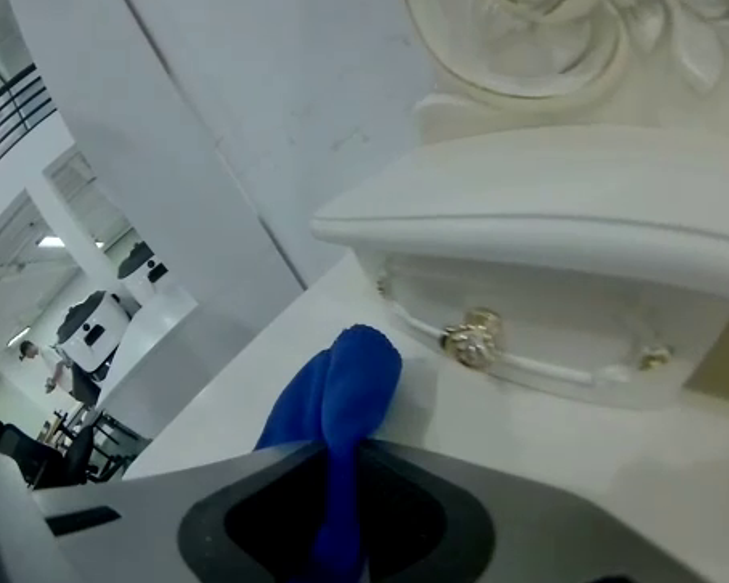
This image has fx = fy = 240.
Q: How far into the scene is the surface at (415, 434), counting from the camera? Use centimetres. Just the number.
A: 11.0
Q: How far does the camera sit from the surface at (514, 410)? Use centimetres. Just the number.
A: 9.9
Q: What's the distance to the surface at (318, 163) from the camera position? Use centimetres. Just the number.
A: 32.9
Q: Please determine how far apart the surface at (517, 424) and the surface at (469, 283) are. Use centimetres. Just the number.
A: 7.0
